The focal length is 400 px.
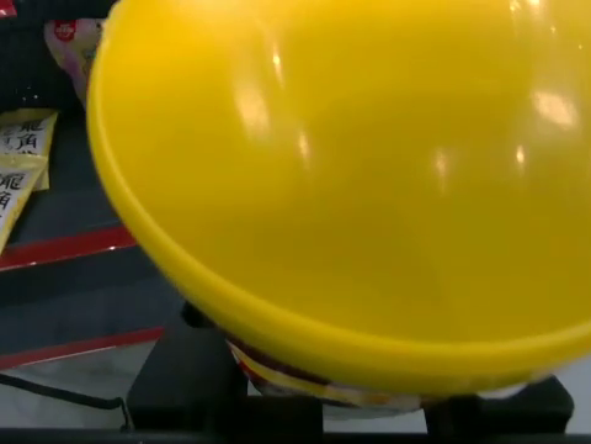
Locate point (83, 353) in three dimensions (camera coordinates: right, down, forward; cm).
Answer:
(-56.0, 34.6, 105.5)

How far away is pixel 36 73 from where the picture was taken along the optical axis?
2.346 feet

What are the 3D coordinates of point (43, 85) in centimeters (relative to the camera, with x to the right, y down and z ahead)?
(-46.4, -25.0, 73.7)

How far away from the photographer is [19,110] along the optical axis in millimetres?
768

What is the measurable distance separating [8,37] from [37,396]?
81.9 centimetres

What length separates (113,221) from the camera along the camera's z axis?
2.183 feet

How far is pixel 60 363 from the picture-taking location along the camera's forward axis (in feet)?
3.447

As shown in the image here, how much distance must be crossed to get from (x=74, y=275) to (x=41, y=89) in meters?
0.500

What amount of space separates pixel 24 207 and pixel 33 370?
1.929ft

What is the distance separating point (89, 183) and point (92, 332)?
46.1cm

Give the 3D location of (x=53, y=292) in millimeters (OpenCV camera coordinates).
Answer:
(-620, 182, 1026)

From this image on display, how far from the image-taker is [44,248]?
0.662 meters

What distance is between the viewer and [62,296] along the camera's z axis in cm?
102.1

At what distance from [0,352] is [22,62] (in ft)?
2.277

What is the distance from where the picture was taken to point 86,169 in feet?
2.350

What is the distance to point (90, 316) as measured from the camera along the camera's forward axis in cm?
100.1

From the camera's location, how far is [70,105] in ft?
2.560
